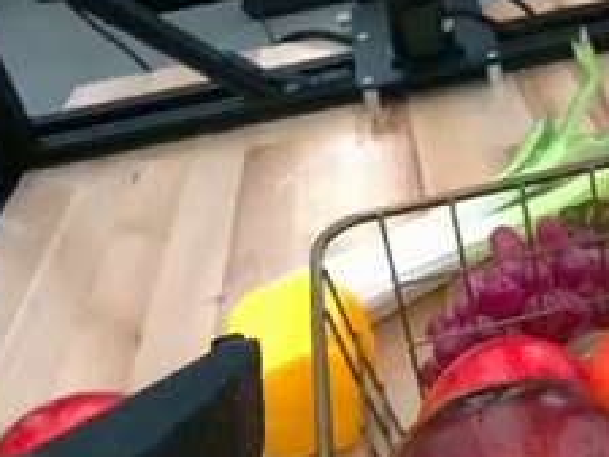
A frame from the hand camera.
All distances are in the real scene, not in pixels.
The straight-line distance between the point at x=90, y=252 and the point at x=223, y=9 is 50.9 cm.
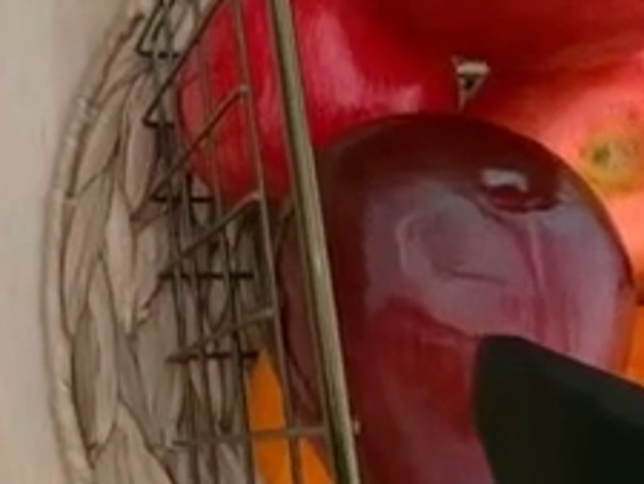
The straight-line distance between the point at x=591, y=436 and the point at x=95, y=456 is 20.1 cm.
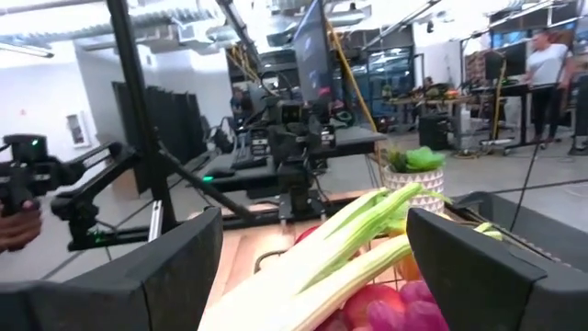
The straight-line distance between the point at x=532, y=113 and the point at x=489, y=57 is 98.7 cm.
